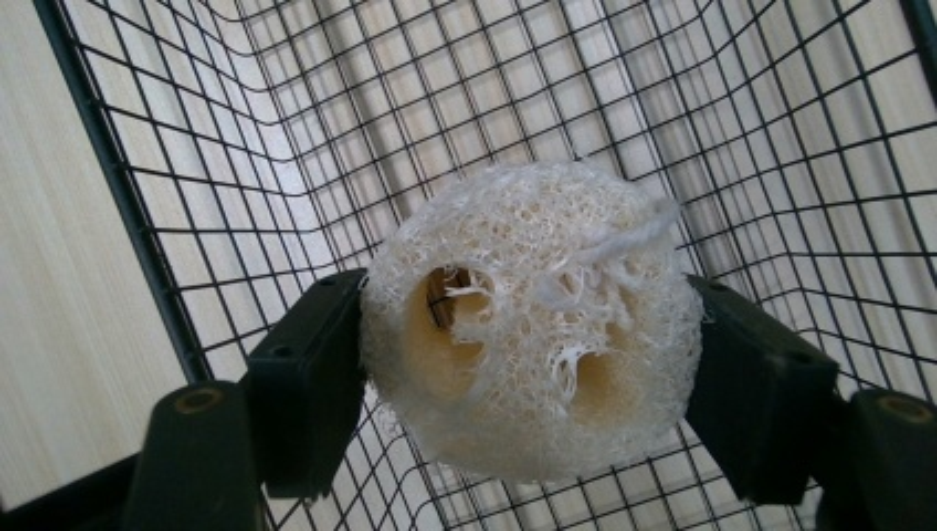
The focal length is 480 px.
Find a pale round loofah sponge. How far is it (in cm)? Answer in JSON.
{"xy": [531, 306], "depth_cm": 7.0}
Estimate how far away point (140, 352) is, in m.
0.18
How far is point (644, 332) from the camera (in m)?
0.07
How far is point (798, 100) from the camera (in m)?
0.15
